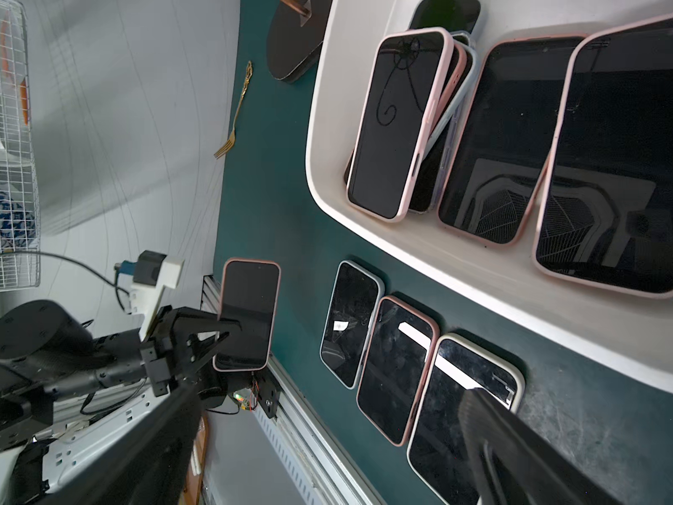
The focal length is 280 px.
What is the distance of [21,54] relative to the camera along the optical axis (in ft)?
1.153

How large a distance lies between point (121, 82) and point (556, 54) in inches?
26.80

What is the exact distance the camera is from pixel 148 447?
2.84 inches

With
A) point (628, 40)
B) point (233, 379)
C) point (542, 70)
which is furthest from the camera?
point (233, 379)

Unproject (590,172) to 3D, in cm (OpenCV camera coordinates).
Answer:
(17.5, -5.2, 20.4)

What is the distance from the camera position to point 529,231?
238 mm

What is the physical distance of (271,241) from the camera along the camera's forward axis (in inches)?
20.27

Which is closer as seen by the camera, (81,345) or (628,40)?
(628,40)

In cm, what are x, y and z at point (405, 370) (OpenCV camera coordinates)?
(7.4, 11.9, 31.6)

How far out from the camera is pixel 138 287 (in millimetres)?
305

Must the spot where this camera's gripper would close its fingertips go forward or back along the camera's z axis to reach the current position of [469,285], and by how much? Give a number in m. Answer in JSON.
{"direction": "forward", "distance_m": 0.104}

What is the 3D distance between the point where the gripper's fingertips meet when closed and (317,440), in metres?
0.406

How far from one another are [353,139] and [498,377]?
25.9 cm

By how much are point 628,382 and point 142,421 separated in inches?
11.37

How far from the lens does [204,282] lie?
2.468 ft

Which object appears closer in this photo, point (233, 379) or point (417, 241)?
point (417, 241)

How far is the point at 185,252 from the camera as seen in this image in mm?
703

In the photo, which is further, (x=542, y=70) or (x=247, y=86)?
(x=247, y=86)

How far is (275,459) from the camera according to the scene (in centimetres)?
51.9

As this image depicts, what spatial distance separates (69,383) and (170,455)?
32.7 centimetres

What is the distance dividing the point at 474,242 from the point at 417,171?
0.079 m

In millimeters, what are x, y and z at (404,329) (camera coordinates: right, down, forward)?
(73, 78, 317)

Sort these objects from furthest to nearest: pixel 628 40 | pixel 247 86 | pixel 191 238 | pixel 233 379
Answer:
pixel 191 238 → pixel 247 86 → pixel 233 379 → pixel 628 40

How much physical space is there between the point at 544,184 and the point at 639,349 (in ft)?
0.398

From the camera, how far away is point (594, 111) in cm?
20.2

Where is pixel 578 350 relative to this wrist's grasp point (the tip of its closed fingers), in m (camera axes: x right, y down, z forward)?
(0.135, 0.001, 0.066)

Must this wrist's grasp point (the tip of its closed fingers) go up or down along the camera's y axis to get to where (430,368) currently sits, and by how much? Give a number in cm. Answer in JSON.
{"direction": "down", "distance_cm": 6.0}
